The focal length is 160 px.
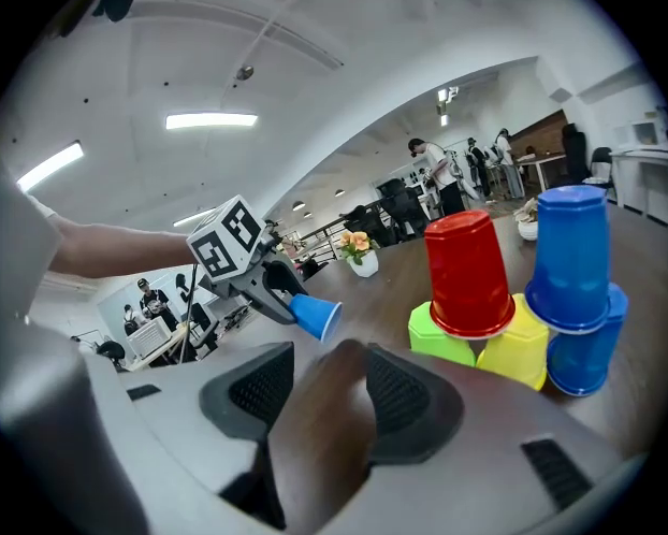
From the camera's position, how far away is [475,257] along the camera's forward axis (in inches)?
3.23

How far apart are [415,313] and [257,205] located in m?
5.117

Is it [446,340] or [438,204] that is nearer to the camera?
[446,340]

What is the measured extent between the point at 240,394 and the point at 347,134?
3184 millimetres

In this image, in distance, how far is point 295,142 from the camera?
274.3 cm

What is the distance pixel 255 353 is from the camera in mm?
71

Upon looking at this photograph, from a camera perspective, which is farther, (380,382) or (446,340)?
(446,340)

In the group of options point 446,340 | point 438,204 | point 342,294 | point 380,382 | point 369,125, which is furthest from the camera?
point 369,125

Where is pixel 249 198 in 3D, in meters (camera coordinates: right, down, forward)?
(-2.506, -2.064, 4.281)

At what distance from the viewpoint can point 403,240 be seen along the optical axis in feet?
6.526

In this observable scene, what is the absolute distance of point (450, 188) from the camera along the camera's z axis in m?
1.861

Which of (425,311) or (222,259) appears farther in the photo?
(222,259)

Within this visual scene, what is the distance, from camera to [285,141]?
281.6 centimetres

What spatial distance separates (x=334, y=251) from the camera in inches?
139.84

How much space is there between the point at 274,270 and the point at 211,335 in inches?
40.61

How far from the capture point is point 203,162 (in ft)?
8.573

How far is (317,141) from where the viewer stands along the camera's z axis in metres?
2.558

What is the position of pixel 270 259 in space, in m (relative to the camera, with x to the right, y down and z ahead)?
(-0.103, -0.013, 0.250)

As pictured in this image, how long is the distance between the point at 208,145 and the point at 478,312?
4203 mm

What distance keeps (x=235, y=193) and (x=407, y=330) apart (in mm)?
5619

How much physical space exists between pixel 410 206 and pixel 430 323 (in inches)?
71.98

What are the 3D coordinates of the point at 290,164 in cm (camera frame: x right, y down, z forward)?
(-93.8, -222.2, 309.7)

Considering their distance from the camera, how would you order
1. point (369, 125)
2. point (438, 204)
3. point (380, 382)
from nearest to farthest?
point (380, 382), point (438, 204), point (369, 125)
